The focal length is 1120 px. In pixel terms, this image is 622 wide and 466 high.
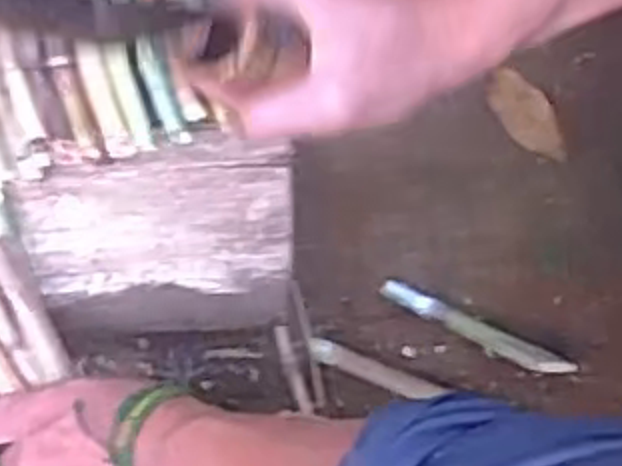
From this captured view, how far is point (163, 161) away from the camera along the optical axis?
651 millimetres

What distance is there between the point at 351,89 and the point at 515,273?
1.215 ft

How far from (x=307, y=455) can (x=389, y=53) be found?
0.161m

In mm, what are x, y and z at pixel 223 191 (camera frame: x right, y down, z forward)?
(-51, -24, 647)

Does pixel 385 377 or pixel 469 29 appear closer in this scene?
pixel 469 29

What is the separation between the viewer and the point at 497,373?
0.759 meters

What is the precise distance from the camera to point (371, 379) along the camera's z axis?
2.452 feet

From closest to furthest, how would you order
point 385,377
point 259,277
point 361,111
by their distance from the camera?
point 361,111
point 259,277
point 385,377

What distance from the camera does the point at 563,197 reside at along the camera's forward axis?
2.588ft

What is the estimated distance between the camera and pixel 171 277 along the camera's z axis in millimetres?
645

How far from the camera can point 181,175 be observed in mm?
650

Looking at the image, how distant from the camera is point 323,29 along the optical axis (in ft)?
1.437

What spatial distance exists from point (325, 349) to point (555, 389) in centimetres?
15.9

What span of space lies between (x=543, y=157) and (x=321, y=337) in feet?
0.675

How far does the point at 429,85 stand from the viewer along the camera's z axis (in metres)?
0.448

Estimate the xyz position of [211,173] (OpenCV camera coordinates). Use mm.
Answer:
(-58, -35, 649)

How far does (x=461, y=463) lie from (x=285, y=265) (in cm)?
27.8

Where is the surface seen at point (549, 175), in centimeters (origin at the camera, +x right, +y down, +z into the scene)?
(16.8, -4.1, 79.2)

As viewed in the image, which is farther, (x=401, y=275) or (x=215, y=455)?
(x=401, y=275)

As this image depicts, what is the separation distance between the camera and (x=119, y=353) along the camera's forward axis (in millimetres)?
756

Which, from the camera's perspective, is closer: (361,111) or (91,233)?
(361,111)

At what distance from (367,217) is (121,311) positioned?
203 millimetres

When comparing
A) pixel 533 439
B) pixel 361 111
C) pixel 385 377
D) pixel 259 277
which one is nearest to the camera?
pixel 533 439
